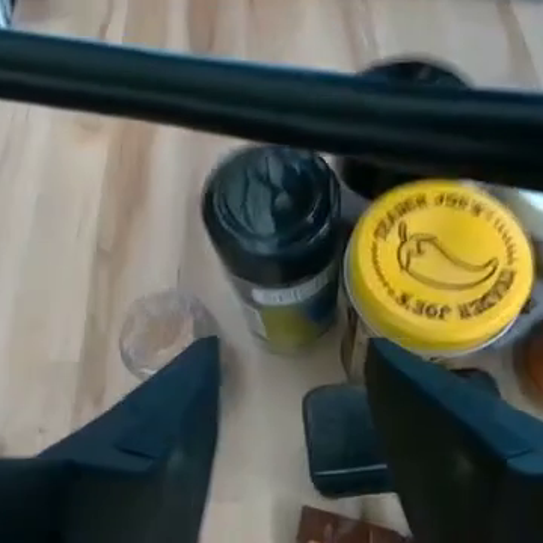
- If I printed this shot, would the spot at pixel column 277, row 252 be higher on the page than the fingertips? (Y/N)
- Y.
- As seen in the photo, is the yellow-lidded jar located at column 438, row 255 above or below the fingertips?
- The yellow-lidded jar located at column 438, row 255 appears above the fingertips in the photo.
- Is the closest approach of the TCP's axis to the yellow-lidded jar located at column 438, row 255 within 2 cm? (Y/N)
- N
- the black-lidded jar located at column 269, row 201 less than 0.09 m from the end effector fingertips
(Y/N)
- Y
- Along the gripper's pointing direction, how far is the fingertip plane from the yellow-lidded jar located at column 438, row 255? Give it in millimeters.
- Around 28 mm to go.
